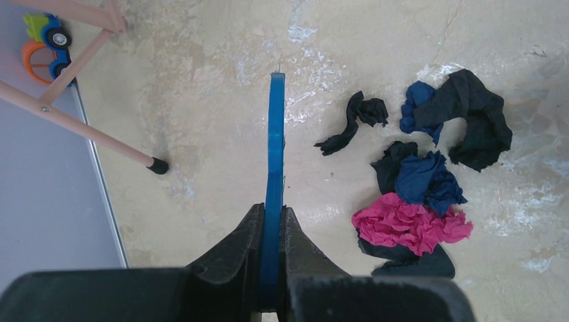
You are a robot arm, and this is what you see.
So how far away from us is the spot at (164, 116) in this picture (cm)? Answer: 39.0 centimeters
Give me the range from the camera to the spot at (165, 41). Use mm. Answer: 366 millimeters
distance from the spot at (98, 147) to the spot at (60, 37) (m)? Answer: 0.163 meters
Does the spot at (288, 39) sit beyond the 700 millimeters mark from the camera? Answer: No
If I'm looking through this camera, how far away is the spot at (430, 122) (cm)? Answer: 26.6 centimeters
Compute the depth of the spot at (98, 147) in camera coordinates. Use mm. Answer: 441 millimeters
